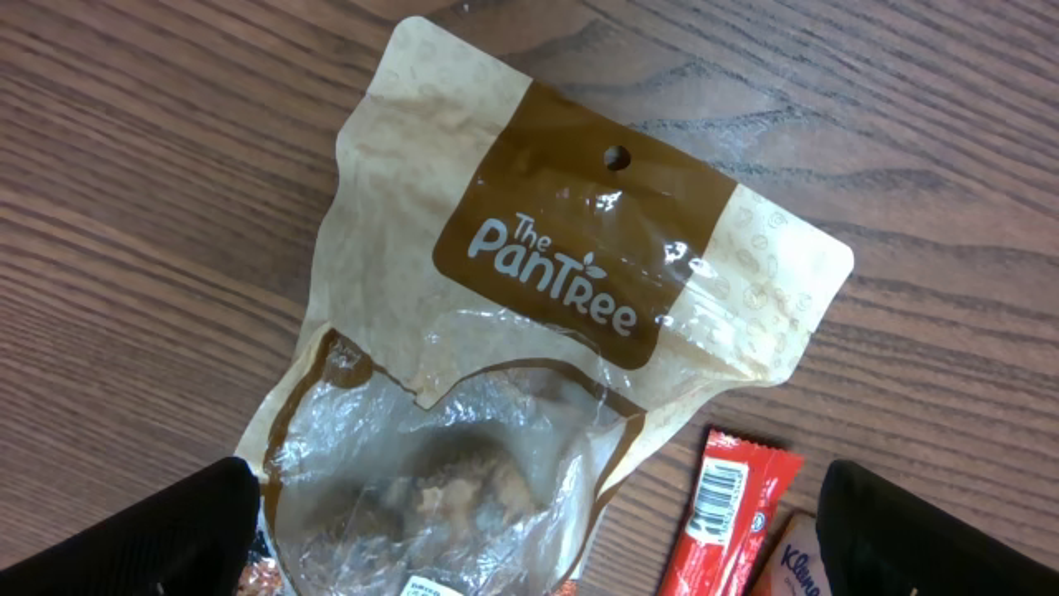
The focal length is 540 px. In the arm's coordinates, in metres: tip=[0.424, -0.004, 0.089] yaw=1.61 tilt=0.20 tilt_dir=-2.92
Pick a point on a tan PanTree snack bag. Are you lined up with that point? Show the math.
Tan PanTree snack bag: pixel (565, 283)
Where the gripper would land: (535, 355)
Error right in the picture ≈ 0.008 m
Error up in the picture ≈ 0.022 m
Picture right, in the arm's axes = (cos(yaw), sin(yaw)) = (cos(1.61), sin(1.61)) = (-0.039, 0.999)
Picture up, in the arm's axes = (-sin(yaw), cos(yaw)) = (-0.999, -0.039)
Move = error right × picture right + error up × picture up = 0.008 × (-0.039, 0.999) + 0.022 × (-0.999, -0.039) = (-0.022, 0.007) m
Goal = tip + move = (0.424, -0.004) + (-0.022, 0.007) = (0.402, 0.003) m
Length of the move = √((-0.022)² + 0.007²) = 0.023 m
Lined up (within 0.02 m)? 0.023 ≥ 0.02, so no
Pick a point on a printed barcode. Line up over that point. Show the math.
Printed barcode: pixel (722, 479)
Where the gripper would land: (535, 355)
Error right in the picture ≈ 0.066 m
Error up in the picture ≈ -0.053 m
Picture right, in the arm's axes = (cos(yaw), sin(yaw)) = (cos(1.61), sin(1.61)) = (-0.039, 0.999)
Picture up, in the arm's axes = (-sin(yaw), cos(yaw)) = (-0.999, -0.039)
Move = error right × picture right + error up × picture up = 0.066 × (-0.039, 0.999) + (-0.053) × (-0.999, -0.039) = (0.050, 0.068) m
Goal = tip + move = (0.424, -0.004) + (0.050, 0.068) = (0.474, 0.064) m
Length of the move = √(0.050² + 0.068²) = 0.084 m
Already lined up (within 0.02 m)? 0.084 ≥ 0.02, so no
